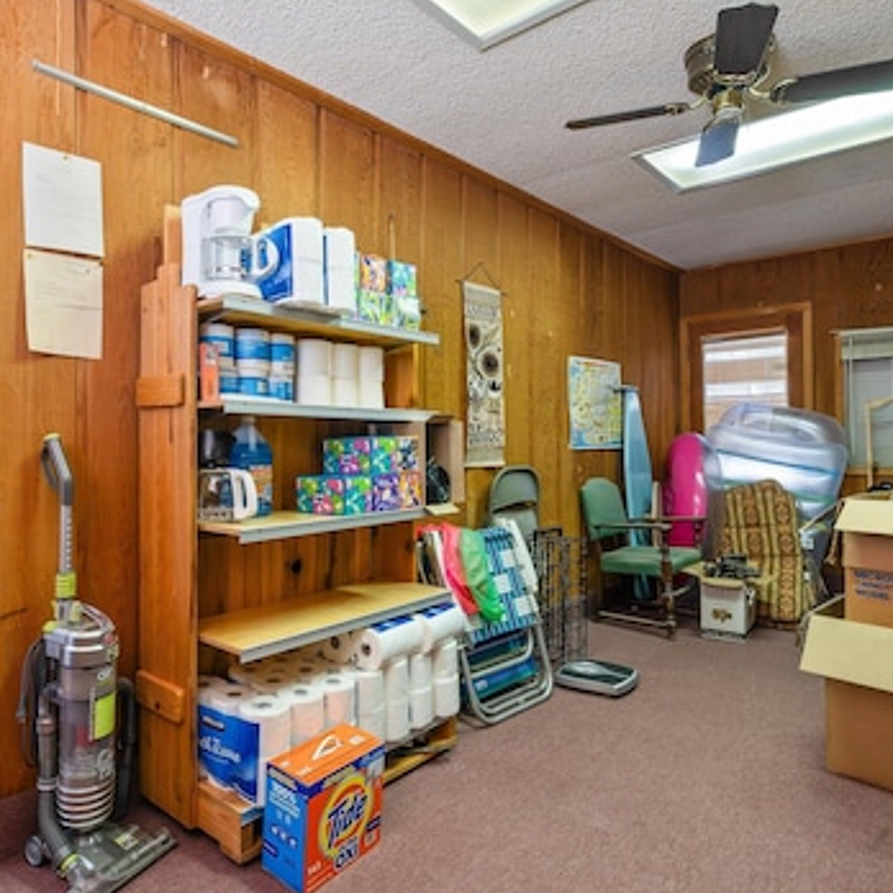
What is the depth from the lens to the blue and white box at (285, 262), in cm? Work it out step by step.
Edge pixels: (297, 216), (298, 307)
Actual size across the view ≈ 25.9 cm
Size in the image = √((298 - 297)² + (307 - 216)²) = 91 px
Focal length ≈ 670 px
Depth = focal length · actual size / size in the image = 670 · 25.9 / 91 = 190.7 cm
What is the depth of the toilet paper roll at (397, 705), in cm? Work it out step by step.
Edge pixels: (397, 657), (398, 743)
Actual size across the view ≈ 28.3 cm
Size in the image = √((398 - 397)² + (743 - 657)²) = 86 px
Depth = focal length · actual size / size in the image = 670 · 28.3 / 86 = 220.5 cm
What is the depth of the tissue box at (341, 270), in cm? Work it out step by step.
Edge pixels: (341, 226), (341, 313)
Actual size across the view ≈ 25.9 cm
Size in the image = 313 - 226 = 87 px
Depth = focal length · actual size / size in the image = 670 · 25.9 / 87 = 199.5 cm
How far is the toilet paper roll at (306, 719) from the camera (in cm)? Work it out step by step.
Edge pixels: (298, 683), (306, 741)
Actual size across the view ≈ 16.9 cm
Size in the image = √((306 - 298)² + (741 - 683)²) = 59 px
Depth = focal length · actual size / size in the image = 670 · 16.9 / 59 = 191.9 cm
